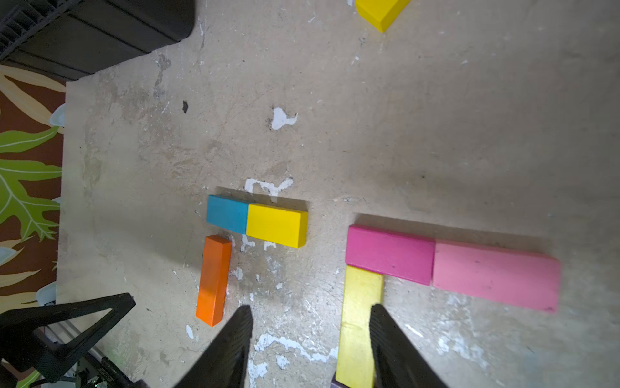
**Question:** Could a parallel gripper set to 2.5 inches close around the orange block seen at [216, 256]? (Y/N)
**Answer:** Y

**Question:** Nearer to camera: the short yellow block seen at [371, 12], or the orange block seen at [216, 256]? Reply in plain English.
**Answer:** The short yellow block is nearer.

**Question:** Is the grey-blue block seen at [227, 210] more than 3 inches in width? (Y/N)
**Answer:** N

